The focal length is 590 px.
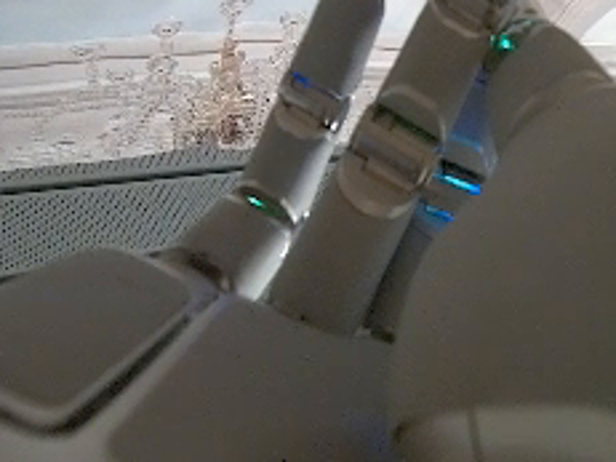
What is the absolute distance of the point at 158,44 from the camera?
0.489 m

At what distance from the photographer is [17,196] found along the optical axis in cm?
137.1

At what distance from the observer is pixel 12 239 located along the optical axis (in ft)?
4.338

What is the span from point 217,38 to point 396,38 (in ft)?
0.515

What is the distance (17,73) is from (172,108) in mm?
123

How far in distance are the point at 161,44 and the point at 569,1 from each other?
0.363 metres

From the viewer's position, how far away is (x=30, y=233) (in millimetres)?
1335

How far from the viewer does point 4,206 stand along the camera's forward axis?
135.5 centimetres

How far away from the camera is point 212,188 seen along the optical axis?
1.469 meters

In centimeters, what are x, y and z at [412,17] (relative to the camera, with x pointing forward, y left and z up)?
(51.0, -9.4, 17.4)

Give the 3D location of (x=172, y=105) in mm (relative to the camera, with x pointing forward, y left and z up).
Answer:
(561, 115, 104)

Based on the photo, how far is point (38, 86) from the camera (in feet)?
1.629

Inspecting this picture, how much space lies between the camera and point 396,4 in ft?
1.611

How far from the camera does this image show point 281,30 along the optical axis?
516 millimetres

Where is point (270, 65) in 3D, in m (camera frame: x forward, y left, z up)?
(0.553, 0.029, 0.140)
